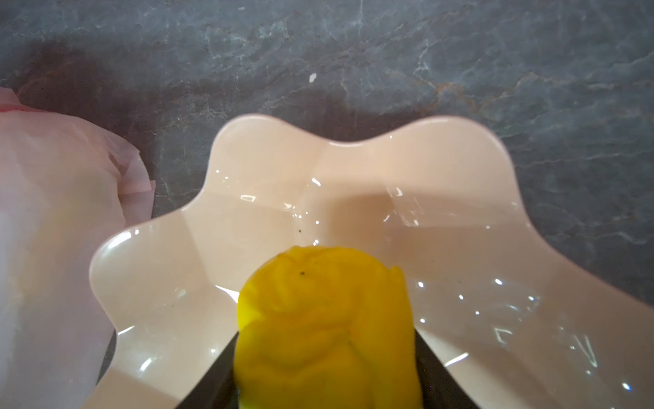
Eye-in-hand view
Work out how far the spot at pixel 122,128 is from the camera's viewpoint. (Unit: cm) Format: JSON
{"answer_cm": 21.4}

depth from camera for the spot at pixel 121,119
(Unit: cm) Format: JSON
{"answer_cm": 21.5}

depth from camera for the yellow fruit located at 318,291
(Unit: cm) Format: JSON
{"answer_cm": 7.3}

Which of these two is further from the camera: the spot at pixel 212,206, the spot at pixel 387,101? Format: JSON
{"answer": "spot at pixel 387,101"}

From where this photo was taken, how far away is the spot at pixel 220,35? (Unit: cm) Format: JSON
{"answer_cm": 20.2}

i need the depth for the spot at pixel 390,112
(Unit: cm) Format: JSON
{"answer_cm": 16.2}

